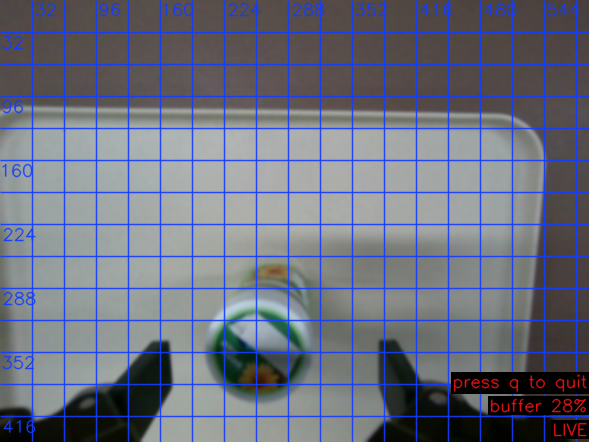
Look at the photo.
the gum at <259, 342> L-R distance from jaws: Left by 9 millimeters.
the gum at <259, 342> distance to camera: 172 millimeters.
